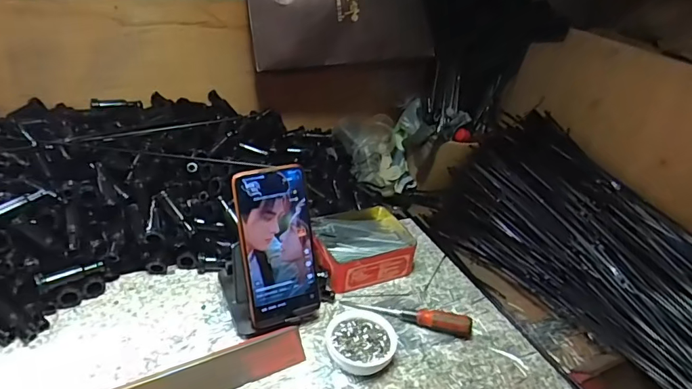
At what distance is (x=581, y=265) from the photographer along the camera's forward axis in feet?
1.98

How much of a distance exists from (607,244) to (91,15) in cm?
76.3

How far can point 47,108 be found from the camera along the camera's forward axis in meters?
0.65

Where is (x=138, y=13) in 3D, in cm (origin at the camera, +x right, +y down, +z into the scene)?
(-29.6, -25.8, 66.2)

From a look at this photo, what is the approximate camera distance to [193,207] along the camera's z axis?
58.6 cm

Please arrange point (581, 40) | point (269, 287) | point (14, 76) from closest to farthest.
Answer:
point (269, 287), point (14, 76), point (581, 40)

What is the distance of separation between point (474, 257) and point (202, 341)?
16.45 inches

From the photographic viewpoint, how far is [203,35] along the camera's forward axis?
71.4cm

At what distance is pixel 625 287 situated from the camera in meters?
0.57

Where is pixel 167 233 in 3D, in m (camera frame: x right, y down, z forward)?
(-0.226, 0.049, 0.587)

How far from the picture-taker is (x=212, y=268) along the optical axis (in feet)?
1.93

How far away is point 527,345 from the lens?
1.783 feet

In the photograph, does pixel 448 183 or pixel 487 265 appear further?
pixel 448 183

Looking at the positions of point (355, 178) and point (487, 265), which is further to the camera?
point (355, 178)

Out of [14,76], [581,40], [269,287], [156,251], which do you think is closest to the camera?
[269,287]

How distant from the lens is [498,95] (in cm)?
93.9

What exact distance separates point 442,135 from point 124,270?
54.4 cm

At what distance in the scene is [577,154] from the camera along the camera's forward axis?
749 millimetres

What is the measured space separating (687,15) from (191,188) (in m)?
0.95

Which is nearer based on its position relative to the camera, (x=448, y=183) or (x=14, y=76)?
(x=14, y=76)

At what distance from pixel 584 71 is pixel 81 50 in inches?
31.15

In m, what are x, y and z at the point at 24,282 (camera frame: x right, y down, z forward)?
(-0.340, 0.093, 0.490)

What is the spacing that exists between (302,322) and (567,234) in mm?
380
